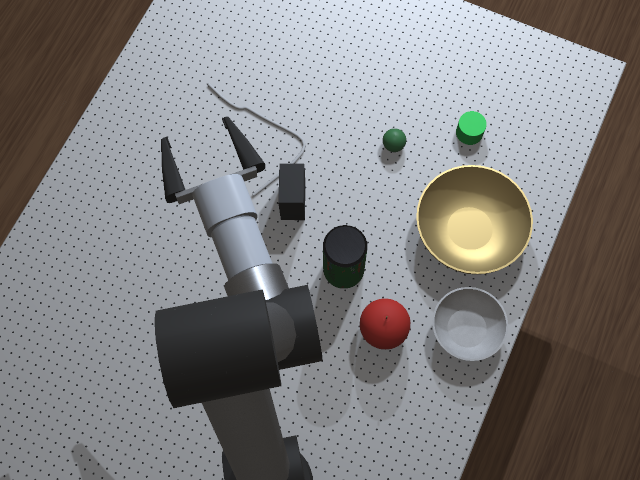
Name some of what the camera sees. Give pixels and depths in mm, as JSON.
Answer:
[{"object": "can", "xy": [344, 256], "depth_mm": 1261}]

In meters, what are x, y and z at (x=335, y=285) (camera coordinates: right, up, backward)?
(0.024, -0.072, -1.361)

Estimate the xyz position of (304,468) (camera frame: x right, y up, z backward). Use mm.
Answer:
(-22, -331, -1248)

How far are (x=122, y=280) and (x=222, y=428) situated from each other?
56.7cm

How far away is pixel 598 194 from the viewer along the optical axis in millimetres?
2225

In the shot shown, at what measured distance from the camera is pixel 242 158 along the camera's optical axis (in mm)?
1043

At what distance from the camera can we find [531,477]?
199.5 centimetres

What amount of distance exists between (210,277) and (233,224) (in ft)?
1.303

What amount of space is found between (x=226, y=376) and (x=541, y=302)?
4.998 ft

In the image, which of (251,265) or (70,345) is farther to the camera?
(70,345)

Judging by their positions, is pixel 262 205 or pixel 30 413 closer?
pixel 30 413

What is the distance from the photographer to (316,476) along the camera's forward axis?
1.278m

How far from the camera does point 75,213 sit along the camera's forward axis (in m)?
1.418

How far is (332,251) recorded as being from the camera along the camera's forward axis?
1264 mm

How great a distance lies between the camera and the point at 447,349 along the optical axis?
130.7 cm

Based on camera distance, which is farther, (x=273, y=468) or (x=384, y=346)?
(x=384, y=346)

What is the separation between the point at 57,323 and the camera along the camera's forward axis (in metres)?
1.357

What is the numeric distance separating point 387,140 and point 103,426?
25.08 inches
